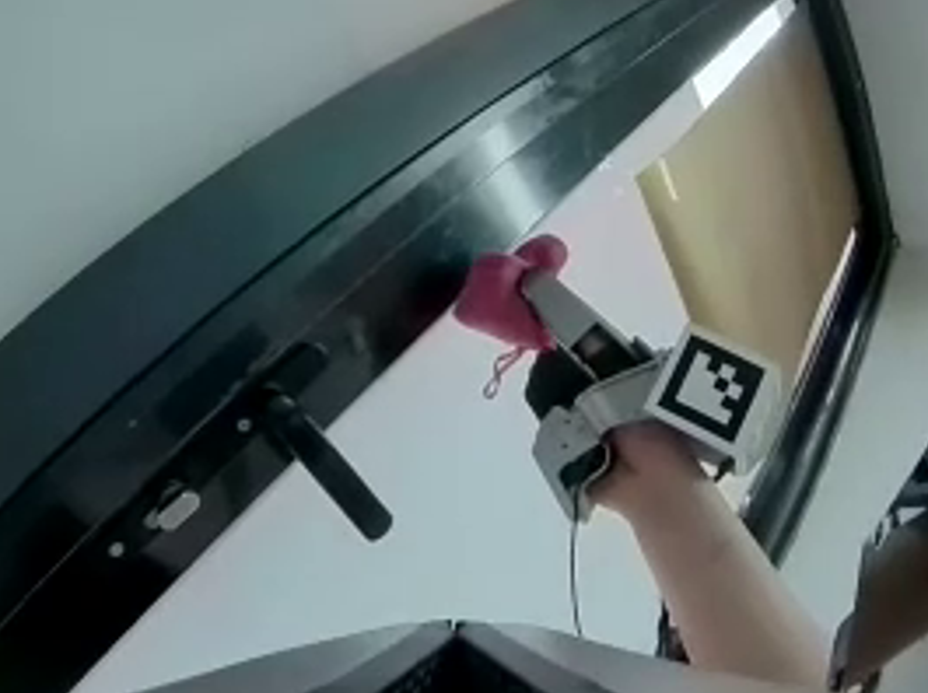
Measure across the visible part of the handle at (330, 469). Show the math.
Physical span ≈ 11.4 cm
Endpoints: (265, 406), (391, 528)
Apparent span = √((391 − 265)² + (528 − 406)²) = 175 px
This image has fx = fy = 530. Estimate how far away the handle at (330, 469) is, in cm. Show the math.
Depth = focal length × physical span ÷ apparent span = 530 × 11.4 ÷ 175 = 34.5 cm
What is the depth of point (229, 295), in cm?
28.6
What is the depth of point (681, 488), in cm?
31.9
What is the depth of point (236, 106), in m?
0.34
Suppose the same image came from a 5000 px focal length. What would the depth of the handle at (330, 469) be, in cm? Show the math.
Depth = focal length × physical span ÷ apparent span = 5000 × 11.4 ÷ 175 = 325.7 cm
